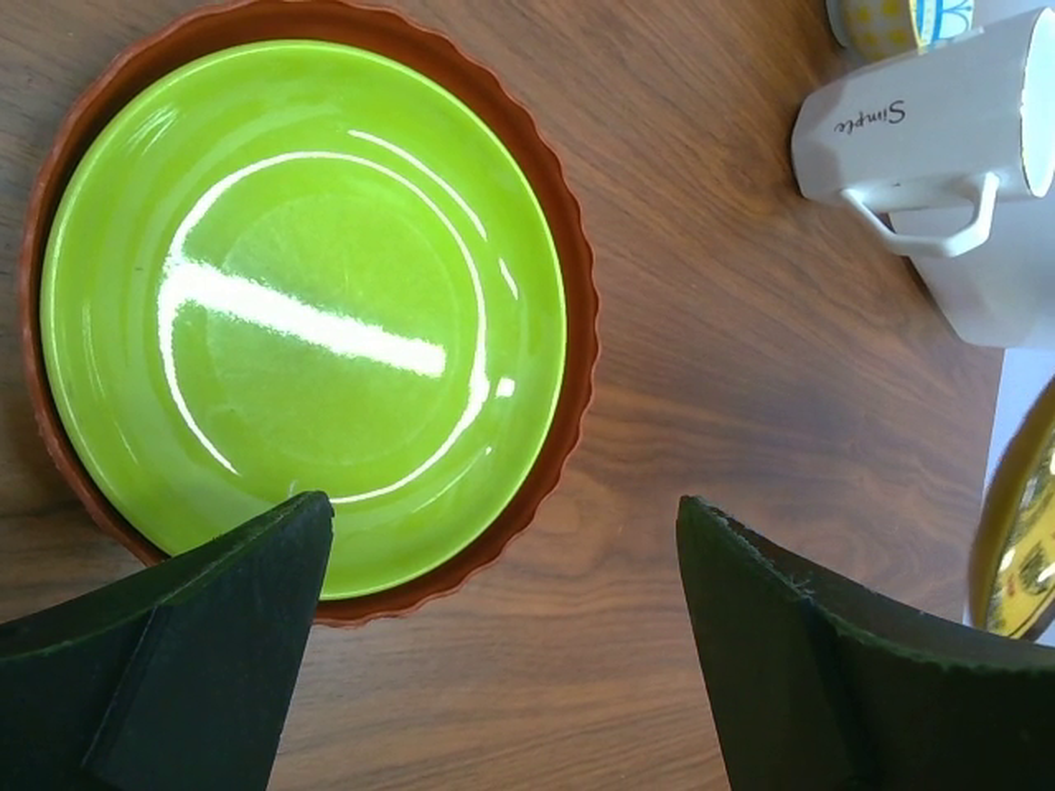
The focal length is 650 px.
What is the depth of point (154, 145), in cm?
14.2
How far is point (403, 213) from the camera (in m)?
0.197
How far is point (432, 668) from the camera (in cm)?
22.7
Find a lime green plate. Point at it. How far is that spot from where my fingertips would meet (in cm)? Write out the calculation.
Where the fingertips would meet: at (502, 507), depth ≈ 14.8 cm
Lime green plate: at (302, 292), depth ≈ 17.8 cm
Ahead = object depth − fingertip depth = 17.8 − 14.8 = 3.0 cm
Right of the fingertips ≈ -5.7 cm
Down from the fingertips ≈ -5.5 cm
Distance = √(ahead² + right² + down²) = √(3.0² + (-5.7)² + (-5.5)²) = 8.5 cm
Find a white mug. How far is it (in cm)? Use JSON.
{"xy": [950, 124], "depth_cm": 29.5}
